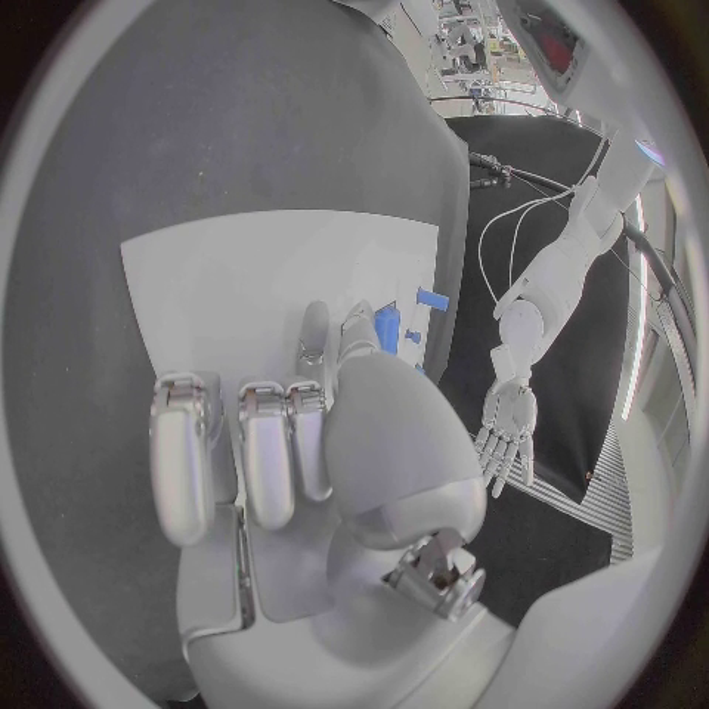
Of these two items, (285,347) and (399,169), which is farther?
(399,169)

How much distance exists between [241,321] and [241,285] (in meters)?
0.01

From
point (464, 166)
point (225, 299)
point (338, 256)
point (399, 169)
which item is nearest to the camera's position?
point (225, 299)

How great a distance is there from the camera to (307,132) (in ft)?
0.32

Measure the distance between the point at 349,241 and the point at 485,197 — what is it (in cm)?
81.1

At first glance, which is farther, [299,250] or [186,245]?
[299,250]

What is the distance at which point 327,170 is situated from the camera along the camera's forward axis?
11.6cm

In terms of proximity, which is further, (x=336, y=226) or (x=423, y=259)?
(x=423, y=259)

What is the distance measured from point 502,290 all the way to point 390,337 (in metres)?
0.78

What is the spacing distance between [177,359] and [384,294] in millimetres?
183

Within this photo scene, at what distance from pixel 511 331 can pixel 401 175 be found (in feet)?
0.85

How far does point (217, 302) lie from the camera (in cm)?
8.5

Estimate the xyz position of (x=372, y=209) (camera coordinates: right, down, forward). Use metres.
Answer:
(0.022, -0.105, 0.162)

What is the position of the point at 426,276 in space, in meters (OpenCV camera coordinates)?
(0.125, -0.099, 0.297)

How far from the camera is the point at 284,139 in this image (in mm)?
87

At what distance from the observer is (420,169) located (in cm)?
21.9

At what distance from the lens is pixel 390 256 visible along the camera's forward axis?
198 mm

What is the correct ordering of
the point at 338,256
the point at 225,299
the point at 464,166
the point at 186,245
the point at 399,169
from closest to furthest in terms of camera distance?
the point at 186,245
the point at 225,299
the point at 338,256
the point at 399,169
the point at 464,166

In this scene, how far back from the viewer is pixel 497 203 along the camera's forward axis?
1.852 feet

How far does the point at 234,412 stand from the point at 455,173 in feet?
1.83

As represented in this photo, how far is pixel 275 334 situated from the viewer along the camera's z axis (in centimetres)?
11.5

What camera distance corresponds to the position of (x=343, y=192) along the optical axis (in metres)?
0.13

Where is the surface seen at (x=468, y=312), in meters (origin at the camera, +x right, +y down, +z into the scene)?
(0.518, -0.143, 0.756)
